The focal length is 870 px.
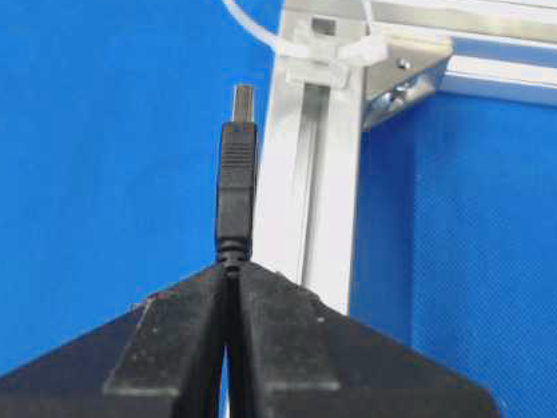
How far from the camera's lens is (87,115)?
11.44 inches

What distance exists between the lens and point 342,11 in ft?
0.93

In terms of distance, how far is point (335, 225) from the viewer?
0.812ft

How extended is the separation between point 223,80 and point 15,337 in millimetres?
114

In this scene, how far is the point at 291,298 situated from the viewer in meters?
0.12

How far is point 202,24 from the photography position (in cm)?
31.6

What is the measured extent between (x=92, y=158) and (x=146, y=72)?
40 millimetres

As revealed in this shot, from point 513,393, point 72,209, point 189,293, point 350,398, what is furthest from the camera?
point 72,209

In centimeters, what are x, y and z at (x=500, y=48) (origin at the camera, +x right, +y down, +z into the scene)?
(7.0, -5.1, 28.2)

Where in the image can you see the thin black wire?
(239, 192)

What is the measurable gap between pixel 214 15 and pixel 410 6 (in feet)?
0.24

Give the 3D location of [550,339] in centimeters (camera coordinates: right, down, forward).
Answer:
(7.9, 3.8, 25.4)

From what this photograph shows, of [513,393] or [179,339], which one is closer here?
[179,339]

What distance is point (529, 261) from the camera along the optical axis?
26.8 centimetres

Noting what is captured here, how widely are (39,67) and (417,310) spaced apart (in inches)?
6.06

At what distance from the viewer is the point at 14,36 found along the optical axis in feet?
1.01

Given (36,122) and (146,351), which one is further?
(36,122)

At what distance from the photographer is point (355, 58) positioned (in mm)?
266
